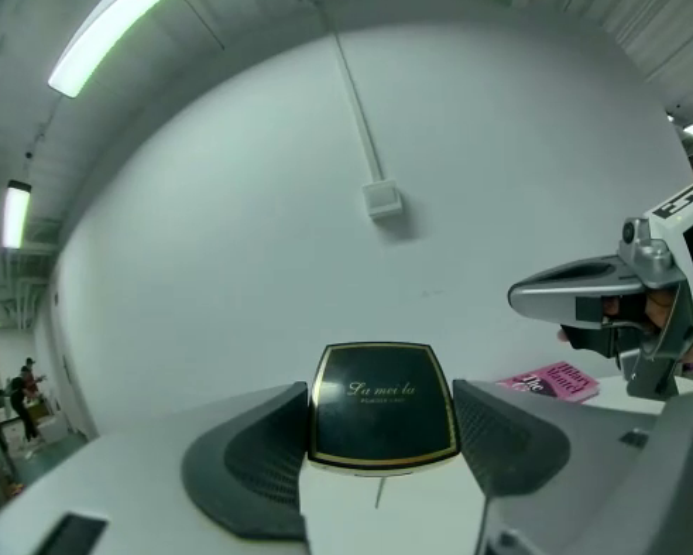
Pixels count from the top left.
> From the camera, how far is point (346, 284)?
555 mm
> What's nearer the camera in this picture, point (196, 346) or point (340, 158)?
point (340, 158)
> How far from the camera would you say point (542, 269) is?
429 mm
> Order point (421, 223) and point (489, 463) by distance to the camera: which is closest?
point (489, 463)
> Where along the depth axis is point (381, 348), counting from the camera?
107 mm
